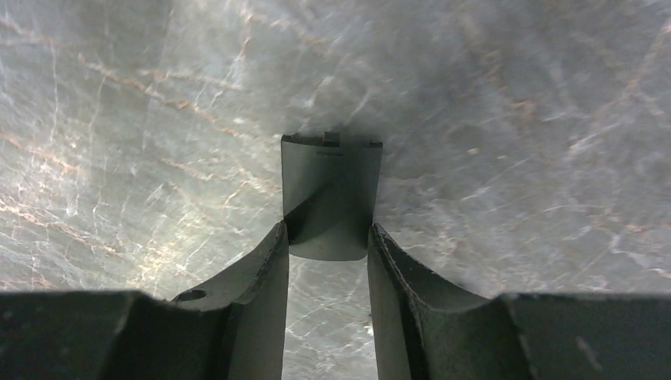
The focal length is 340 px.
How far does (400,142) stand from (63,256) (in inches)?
6.79

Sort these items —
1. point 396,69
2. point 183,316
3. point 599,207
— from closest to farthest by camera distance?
point 183,316
point 396,69
point 599,207

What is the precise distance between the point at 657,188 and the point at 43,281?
293 mm

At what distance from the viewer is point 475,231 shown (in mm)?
154

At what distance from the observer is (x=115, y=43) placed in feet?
0.374

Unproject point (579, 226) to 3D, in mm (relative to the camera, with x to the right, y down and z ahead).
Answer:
(110, 16, 151)

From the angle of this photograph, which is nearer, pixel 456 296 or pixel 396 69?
pixel 456 296

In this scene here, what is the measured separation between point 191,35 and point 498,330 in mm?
120

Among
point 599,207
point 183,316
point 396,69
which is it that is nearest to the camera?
point 183,316

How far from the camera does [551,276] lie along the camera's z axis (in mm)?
169

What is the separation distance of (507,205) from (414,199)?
0.040 metres

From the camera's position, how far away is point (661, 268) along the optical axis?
164mm

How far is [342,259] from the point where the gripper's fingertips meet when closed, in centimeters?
1.6

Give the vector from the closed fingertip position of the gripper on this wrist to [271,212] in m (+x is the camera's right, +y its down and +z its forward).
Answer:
(-0.026, -0.007, 0.001)

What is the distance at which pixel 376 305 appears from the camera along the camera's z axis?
113mm

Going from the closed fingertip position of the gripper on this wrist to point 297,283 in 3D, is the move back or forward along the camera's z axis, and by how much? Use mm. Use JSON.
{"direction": "forward", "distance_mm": 25}

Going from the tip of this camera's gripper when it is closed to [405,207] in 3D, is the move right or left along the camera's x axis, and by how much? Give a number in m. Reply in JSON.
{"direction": "right", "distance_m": 0.033}

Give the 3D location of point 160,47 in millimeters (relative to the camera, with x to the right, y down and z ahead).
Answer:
(-59, -48, 115)

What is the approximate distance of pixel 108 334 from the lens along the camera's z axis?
3.3cm

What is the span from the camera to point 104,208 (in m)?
0.152

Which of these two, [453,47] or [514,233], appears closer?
[453,47]

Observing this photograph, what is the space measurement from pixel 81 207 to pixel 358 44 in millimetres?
139

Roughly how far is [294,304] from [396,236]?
7.0cm

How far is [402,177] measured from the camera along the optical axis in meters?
0.140

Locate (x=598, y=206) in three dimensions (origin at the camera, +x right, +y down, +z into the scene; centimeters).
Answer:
(11.3, 0.6, 14.5)

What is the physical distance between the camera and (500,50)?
112 mm

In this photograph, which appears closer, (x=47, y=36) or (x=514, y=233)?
(x=47, y=36)
